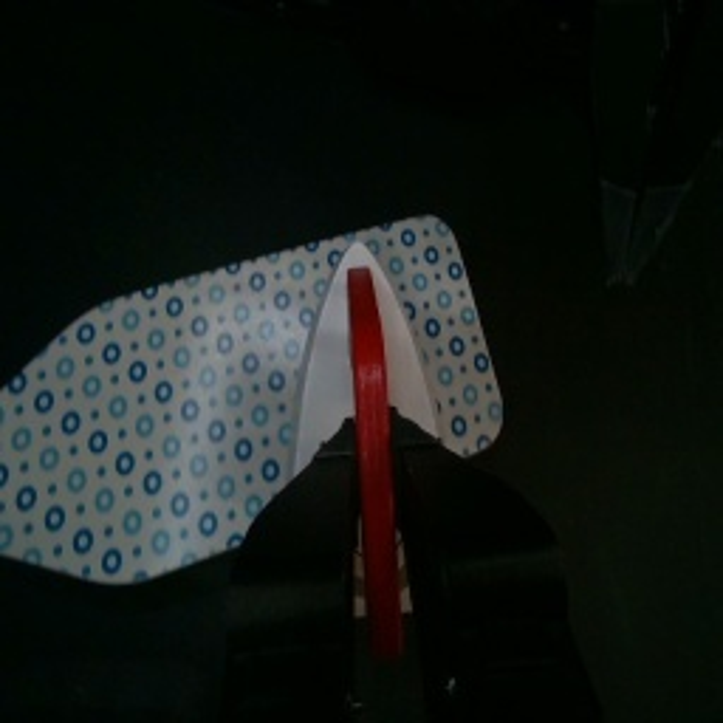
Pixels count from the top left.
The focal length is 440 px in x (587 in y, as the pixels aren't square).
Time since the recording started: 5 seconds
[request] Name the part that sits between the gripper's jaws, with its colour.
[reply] a red handle
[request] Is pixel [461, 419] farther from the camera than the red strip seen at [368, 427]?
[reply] Yes.
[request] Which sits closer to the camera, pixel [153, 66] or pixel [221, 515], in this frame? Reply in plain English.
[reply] Pixel [221, 515] is closer.
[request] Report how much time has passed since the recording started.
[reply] 5 seconds
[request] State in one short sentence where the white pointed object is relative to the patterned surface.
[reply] The white pointed object is on or just above the patterned surface.
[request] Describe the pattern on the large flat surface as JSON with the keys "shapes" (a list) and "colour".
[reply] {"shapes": ["rings", "dots"], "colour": "blue"}
